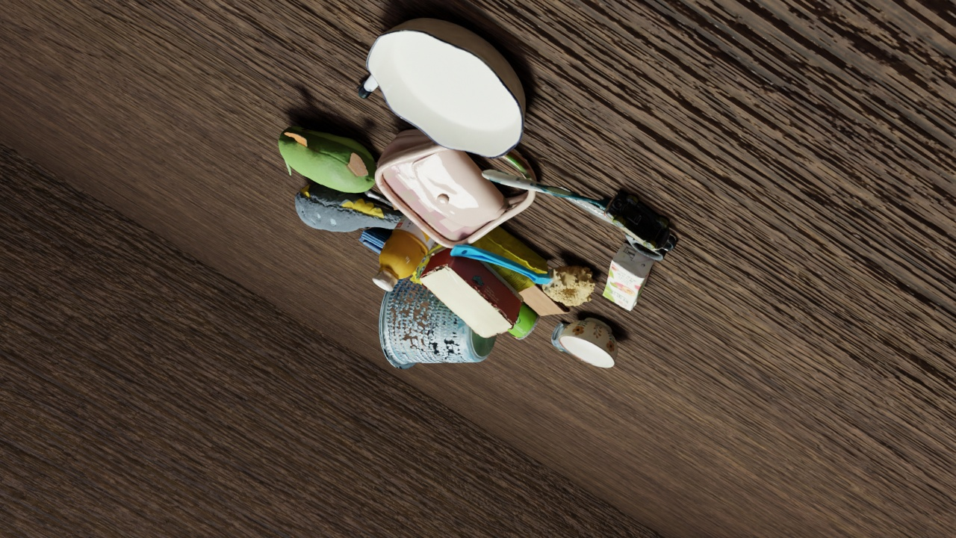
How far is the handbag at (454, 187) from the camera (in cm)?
99.4
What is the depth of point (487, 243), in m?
1.18
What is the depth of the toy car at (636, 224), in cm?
88.2
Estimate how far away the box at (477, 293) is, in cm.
113.5
